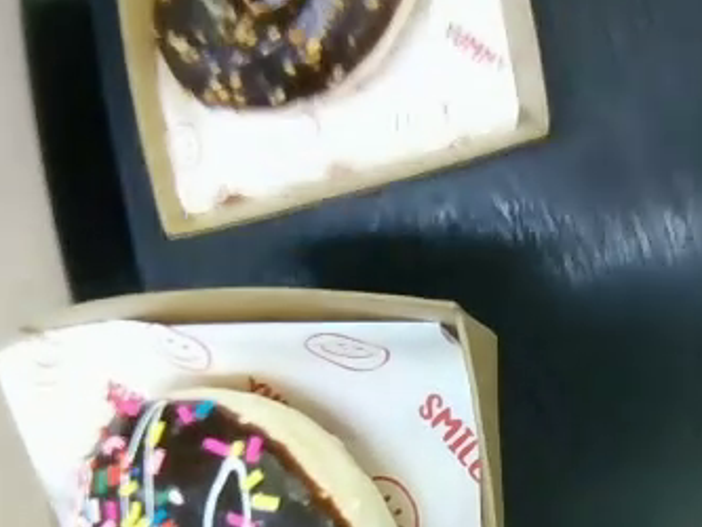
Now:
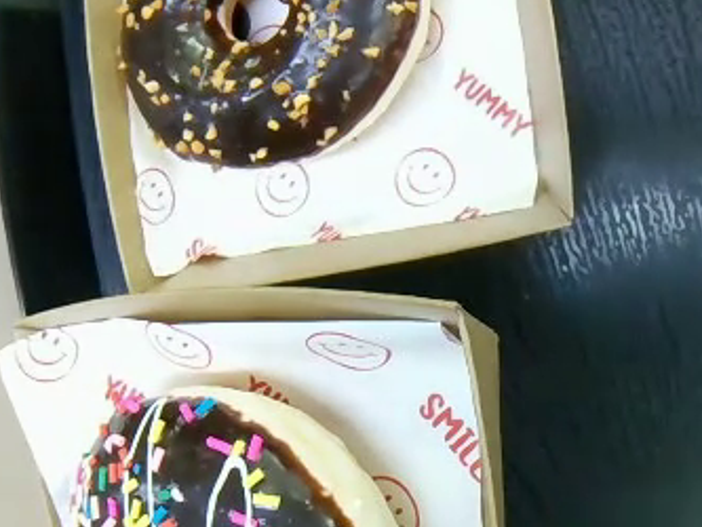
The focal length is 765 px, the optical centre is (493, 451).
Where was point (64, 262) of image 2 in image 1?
[99, 227]
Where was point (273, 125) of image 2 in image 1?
[290, 70]
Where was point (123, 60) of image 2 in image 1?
[153, 28]
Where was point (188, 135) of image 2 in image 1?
[216, 86]
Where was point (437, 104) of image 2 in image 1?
[428, 53]
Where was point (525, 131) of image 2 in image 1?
[506, 70]
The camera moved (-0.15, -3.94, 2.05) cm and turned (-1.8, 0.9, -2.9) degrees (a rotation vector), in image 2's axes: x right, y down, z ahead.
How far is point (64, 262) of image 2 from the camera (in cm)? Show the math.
In image 1: (99, 227)
Lens distortion: too large to triangulate
Depth by eye ≈ 23.2 cm
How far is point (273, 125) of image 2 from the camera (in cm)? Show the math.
In image 1: (290, 70)
Lens distortion: too large to triangulate
Depth by eye ≈ 17.9 cm
